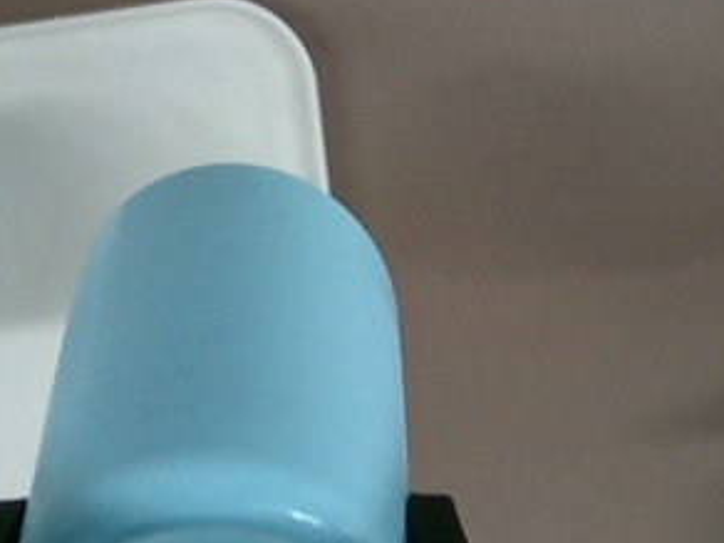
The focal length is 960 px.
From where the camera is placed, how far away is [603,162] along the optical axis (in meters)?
0.366

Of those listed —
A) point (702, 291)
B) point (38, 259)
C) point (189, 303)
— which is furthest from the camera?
point (702, 291)

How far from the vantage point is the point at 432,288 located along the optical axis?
378 millimetres

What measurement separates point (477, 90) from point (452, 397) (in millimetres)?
128

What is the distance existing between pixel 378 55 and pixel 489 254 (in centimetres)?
9.1

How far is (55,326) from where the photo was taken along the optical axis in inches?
14.07

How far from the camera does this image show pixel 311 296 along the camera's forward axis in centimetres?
16.1

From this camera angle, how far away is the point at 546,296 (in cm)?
38.8

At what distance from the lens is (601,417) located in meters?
0.417

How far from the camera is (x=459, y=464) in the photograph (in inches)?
16.41

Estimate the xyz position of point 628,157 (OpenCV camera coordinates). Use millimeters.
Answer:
(99, -43, 367)

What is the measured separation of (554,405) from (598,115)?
12.4 cm

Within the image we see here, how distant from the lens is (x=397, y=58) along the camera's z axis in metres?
0.335

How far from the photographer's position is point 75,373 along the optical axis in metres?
0.152

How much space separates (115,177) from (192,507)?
23.1cm

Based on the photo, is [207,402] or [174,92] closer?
[207,402]

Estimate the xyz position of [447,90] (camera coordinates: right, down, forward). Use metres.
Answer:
(0.030, -0.065, 0.344)

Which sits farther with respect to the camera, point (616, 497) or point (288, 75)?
point (616, 497)

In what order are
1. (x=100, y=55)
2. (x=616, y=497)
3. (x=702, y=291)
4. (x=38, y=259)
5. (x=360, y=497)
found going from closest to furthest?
(x=360, y=497), (x=100, y=55), (x=38, y=259), (x=702, y=291), (x=616, y=497)

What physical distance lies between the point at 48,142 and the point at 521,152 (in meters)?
0.172

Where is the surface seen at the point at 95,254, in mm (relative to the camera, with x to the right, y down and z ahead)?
(-53, -3, 187)

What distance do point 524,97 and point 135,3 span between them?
0.468ft
